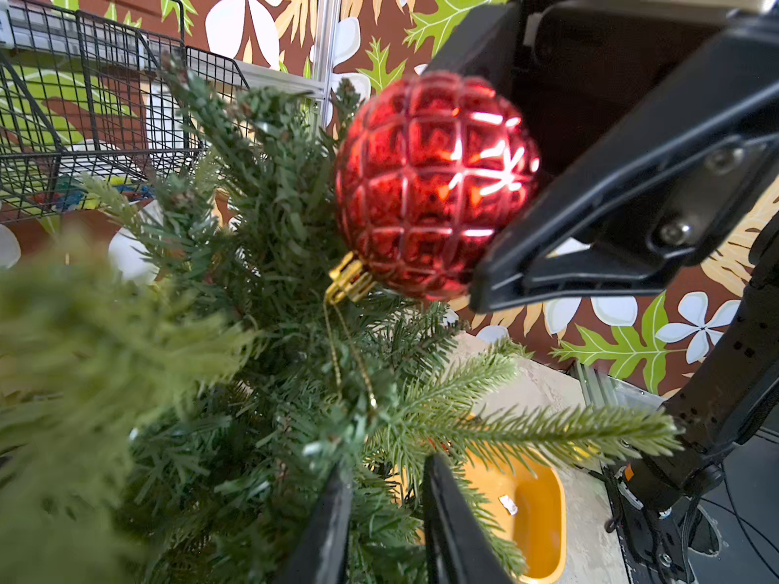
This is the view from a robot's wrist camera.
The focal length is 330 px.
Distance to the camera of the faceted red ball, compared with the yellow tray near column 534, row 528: closer.
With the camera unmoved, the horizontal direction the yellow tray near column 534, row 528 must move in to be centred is left.
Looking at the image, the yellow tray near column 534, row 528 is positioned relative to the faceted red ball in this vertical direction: down.
